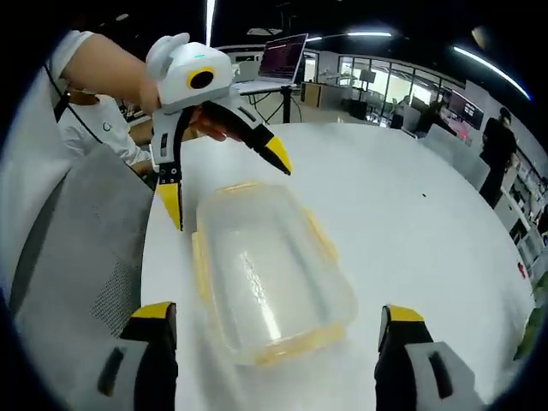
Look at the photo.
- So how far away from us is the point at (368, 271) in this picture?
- 20.7 centimetres.
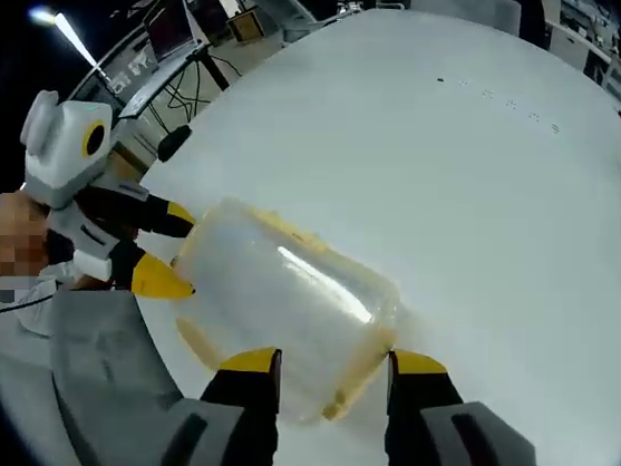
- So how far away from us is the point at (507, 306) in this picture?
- 14.1 centimetres.
